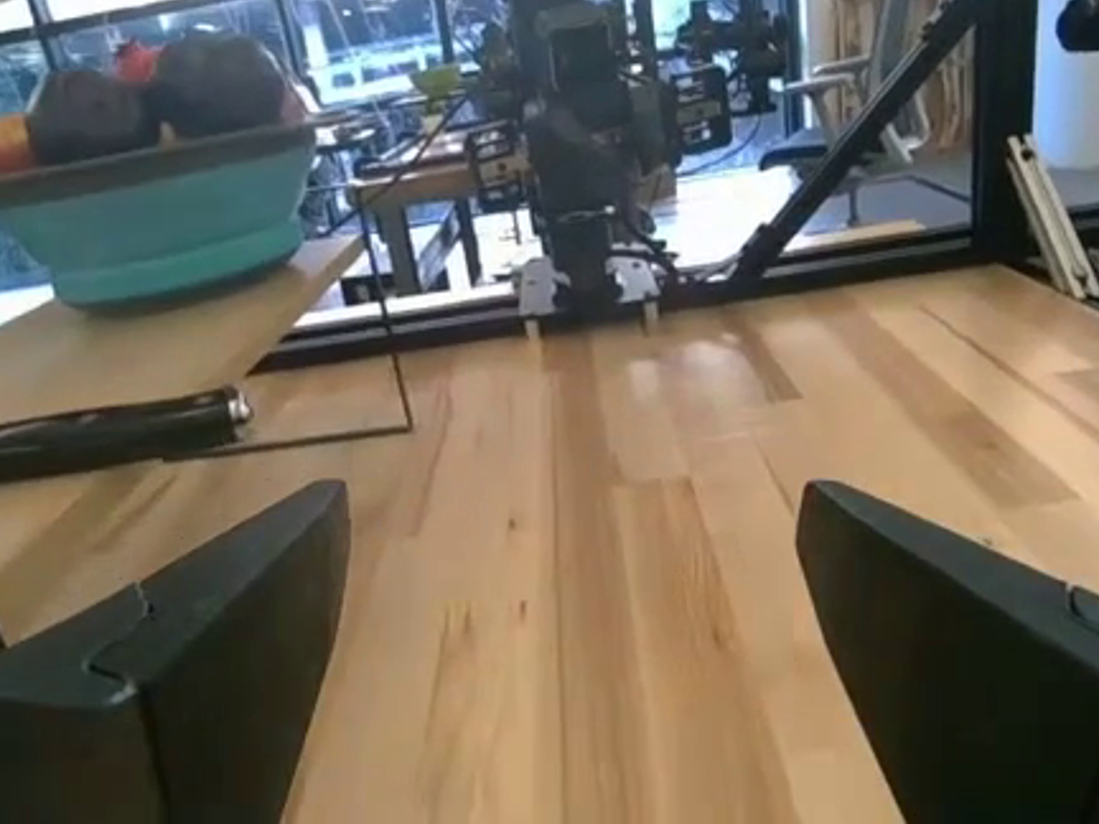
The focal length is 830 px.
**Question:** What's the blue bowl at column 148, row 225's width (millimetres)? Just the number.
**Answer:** 77

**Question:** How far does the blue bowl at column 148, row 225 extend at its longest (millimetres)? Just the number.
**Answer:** 142

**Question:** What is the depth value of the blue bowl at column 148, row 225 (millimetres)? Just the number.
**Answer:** 412

